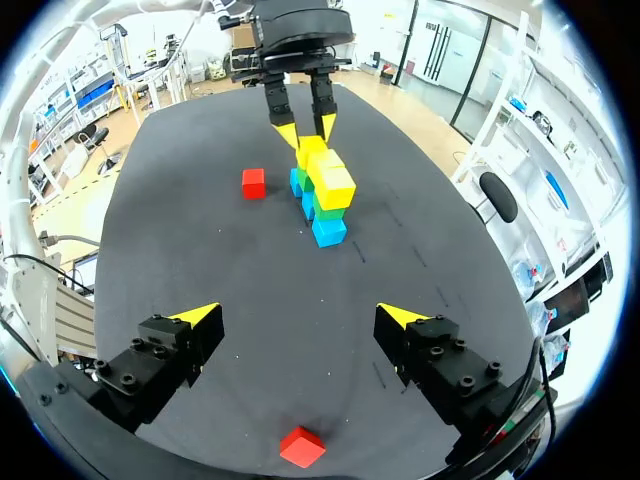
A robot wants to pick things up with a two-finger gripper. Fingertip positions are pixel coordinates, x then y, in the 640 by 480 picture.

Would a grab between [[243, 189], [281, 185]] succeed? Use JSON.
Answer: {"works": false, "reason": "blocked"}

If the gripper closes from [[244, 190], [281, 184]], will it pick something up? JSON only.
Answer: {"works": false, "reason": "blocked"}

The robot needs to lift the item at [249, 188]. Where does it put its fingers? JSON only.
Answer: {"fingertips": [[236, 190], [266, 175]]}

